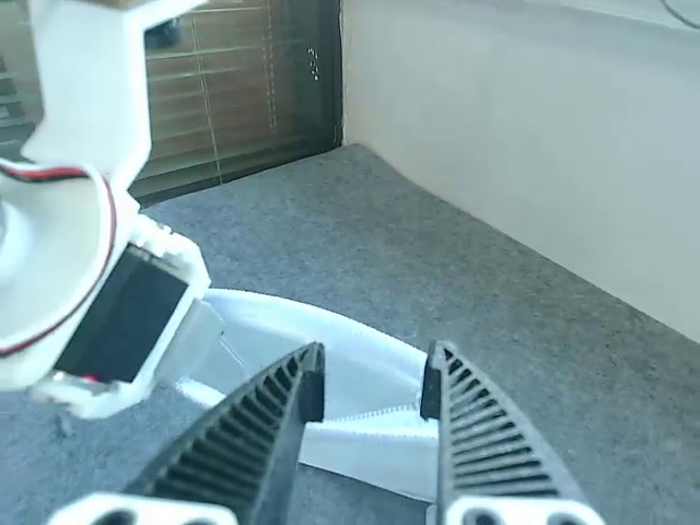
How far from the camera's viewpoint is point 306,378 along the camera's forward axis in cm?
11.8

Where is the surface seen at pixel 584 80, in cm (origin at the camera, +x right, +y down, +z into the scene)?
(18.6, -15.3, 41.6)

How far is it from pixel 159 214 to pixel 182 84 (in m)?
0.159

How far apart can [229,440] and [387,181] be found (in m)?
0.580

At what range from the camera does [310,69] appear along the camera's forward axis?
669 millimetres

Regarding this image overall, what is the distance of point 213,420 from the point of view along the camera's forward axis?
9.7 centimetres

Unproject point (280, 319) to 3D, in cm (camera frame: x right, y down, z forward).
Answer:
(-3.1, 2.1, 18.4)

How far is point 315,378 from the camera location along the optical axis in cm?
12.0

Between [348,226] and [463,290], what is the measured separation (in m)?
0.159

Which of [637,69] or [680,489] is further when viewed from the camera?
[637,69]

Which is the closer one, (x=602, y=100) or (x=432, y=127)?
(x=602, y=100)

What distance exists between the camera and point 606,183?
0.440 meters

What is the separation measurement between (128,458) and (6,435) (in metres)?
0.095

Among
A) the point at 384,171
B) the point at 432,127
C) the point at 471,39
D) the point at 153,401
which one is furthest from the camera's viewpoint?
the point at 384,171

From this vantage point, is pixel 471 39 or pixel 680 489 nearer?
pixel 680 489

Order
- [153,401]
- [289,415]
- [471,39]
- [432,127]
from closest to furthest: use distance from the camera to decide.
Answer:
[289,415], [153,401], [471,39], [432,127]

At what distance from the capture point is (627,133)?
407mm

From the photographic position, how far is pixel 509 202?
21.17 inches

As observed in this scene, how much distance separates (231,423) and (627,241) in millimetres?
444

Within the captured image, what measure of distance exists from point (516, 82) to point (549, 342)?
0.800 feet

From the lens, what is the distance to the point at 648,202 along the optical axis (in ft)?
1.372

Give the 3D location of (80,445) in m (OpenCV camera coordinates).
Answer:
(-0.199, 0.129, 0.348)

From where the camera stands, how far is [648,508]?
320mm
